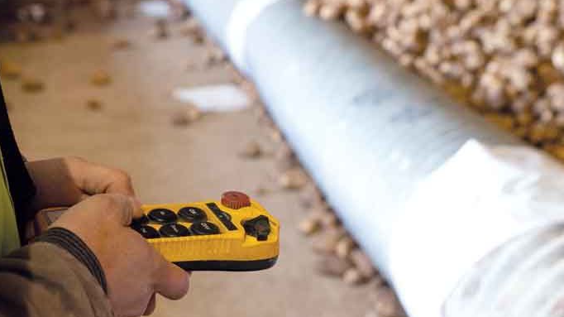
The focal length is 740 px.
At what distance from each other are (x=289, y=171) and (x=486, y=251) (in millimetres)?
856

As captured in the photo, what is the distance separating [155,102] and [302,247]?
822 mm

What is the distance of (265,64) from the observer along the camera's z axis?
1869 millimetres

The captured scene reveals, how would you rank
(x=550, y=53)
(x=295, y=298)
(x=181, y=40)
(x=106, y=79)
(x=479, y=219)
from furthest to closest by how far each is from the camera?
(x=181, y=40) → (x=106, y=79) → (x=550, y=53) → (x=295, y=298) → (x=479, y=219)

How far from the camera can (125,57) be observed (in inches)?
98.0

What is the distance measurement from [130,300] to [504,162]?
68 cm

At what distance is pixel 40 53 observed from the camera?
8.18 feet

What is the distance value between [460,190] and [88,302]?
69 cm

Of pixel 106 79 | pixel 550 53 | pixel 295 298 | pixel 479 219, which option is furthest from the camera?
pixel 106 79

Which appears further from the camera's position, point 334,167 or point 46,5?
point 46,5

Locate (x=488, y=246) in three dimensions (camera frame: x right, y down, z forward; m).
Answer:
(0.28, 0.12, 1.01)

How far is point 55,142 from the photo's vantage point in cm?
189

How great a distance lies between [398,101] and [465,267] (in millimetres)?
476

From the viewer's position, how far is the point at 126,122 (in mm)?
2043

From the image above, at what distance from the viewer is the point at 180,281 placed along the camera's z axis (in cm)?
69

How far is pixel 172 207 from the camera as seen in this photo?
0.78 meters

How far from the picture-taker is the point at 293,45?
69.7 inches

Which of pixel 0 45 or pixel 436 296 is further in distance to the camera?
pixel 0 45

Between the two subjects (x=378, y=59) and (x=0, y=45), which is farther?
(x=0, y=45)

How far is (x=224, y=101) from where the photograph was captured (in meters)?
2.23

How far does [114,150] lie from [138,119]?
212mm

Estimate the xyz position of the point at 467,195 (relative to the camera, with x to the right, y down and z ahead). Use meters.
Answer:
(0.27, 0.05, 1.09)

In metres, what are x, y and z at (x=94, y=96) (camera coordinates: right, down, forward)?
(-0.56, -0.19, 2.20)
